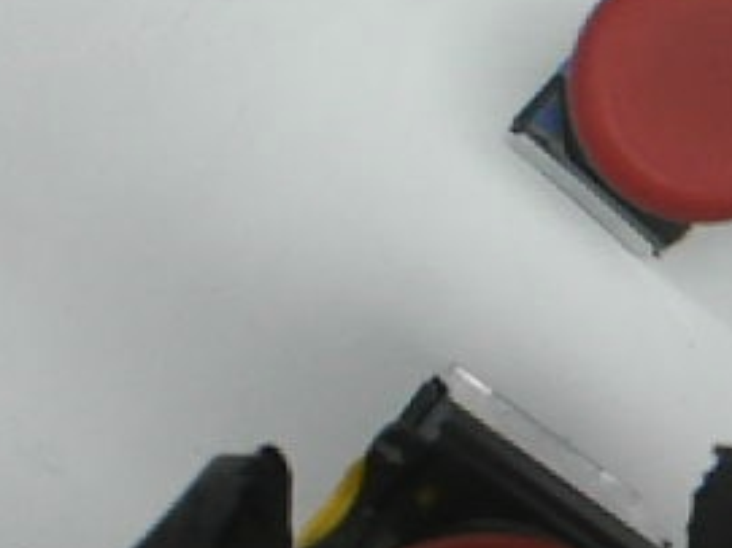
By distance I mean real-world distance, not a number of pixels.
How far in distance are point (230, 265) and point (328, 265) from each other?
18 millimetres

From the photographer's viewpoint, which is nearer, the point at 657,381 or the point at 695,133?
the point at 695,133

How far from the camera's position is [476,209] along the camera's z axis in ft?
0.83

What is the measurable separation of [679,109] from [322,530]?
73mm

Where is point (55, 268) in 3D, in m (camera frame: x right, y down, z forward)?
(-0.058, -0.001, 0.255)

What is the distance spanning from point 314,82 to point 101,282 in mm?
55

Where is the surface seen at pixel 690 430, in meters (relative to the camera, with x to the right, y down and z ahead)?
(0.062, 0.030, 0.249)

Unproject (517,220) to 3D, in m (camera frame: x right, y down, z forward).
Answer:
(0.029, -0.010, 0.252)

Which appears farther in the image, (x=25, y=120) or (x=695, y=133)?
(x=25, y=120)

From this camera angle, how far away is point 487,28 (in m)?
0.25

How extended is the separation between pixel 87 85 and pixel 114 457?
0.07 metres

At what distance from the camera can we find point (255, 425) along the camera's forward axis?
25.3cm

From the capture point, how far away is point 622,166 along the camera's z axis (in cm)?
17.6

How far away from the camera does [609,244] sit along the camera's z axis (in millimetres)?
251

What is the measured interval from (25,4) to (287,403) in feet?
0.29

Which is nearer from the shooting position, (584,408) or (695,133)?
(695,133)

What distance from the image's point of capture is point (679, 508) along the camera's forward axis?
0.817 ft

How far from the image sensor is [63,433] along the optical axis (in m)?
0.25

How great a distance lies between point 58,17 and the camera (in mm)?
255

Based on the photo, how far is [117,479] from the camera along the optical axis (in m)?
0.25

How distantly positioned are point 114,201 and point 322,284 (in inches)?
1.65
